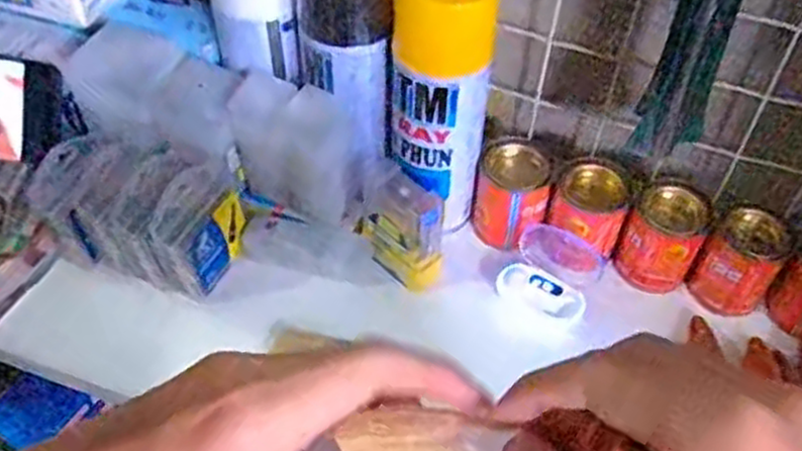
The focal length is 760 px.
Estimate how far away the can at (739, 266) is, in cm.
55.5
